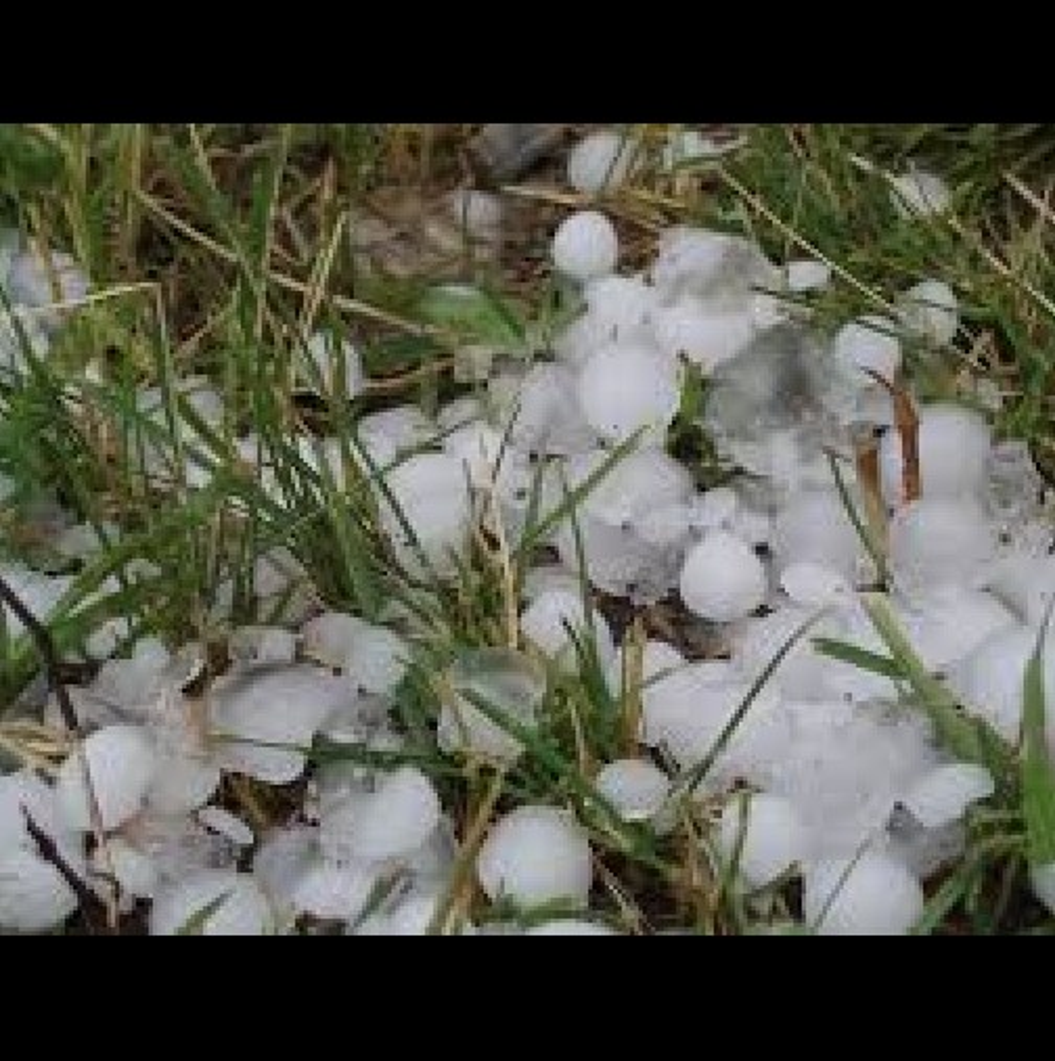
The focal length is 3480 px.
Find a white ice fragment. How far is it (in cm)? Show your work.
Location: (271, 718)
Edge pixels: (216, 758), (333, 676)
Apparent size = sqrt((333 - 216)^2 + (758 - 676)^2) = 143 px
Actual size ≈ 1.9 cm
Distance = focal length * actual size / apparent size = 3480 * 1.9 / 143 = 46.2 cm
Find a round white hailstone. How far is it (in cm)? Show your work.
Location: (704, 714)
Edge pixels: (641, 714), (775, 710)
Apparent size = sqrt((775 - 641)^2 + (714 - 710)^2) = 134 px
Actual size ≈ 1.8 cm
Distance = focal length * actual size / apparent size = 3480 * 1.8 / 134 = 46.7 cm
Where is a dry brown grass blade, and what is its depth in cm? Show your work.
Location: (905, 436)
Edge pixels: (894, 381), (917, 499)
Apparent size = sqrt((917 - 894)^2 + (499 - 381)^2) = 120 px
Actual size ≈ 1.7 cm
Distance = focal length * actual size / apparent size = 3480 * 1.7 / 120 = 49.3 cm
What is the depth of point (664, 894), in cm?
45.0
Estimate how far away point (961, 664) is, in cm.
46.2
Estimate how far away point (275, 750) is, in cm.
46.2
